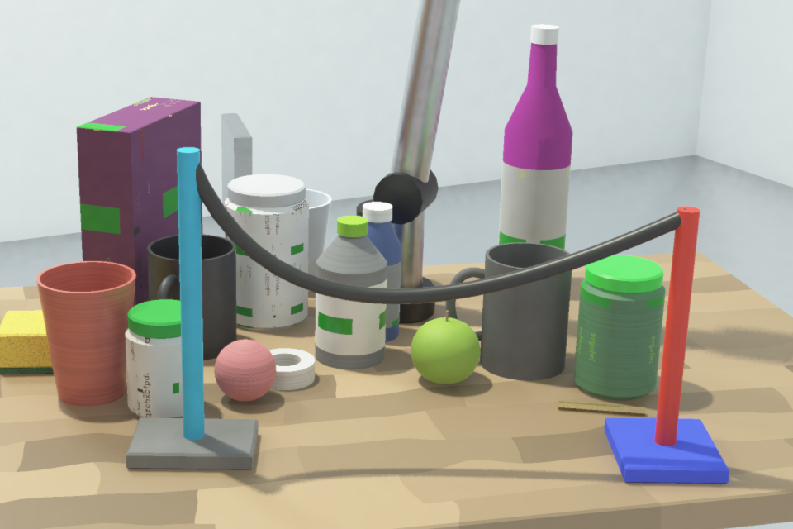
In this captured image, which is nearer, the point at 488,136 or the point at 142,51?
the point at 142,51

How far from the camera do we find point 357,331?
4.355ft

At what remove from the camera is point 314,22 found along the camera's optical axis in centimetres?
435.1

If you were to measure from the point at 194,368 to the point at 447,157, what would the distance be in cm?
367.2

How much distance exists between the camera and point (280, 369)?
128.8cm

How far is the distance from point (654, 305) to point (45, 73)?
304.4cm

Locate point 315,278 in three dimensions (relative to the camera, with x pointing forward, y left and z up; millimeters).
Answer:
(1113, 66, -12)

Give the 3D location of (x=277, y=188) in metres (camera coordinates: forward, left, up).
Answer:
(1.401, 0.122, 0.077)

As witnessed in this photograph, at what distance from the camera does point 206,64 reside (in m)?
4.21

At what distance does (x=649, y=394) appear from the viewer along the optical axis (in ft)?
4.28

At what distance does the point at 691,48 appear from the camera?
5.17 m

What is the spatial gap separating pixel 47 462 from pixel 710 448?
558mm

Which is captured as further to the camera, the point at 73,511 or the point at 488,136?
the point at 488,136

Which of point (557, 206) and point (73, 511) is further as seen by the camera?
point (557, 206)

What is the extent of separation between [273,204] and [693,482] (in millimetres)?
509

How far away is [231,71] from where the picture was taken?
4.26 m

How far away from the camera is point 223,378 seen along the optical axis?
4.059 ft
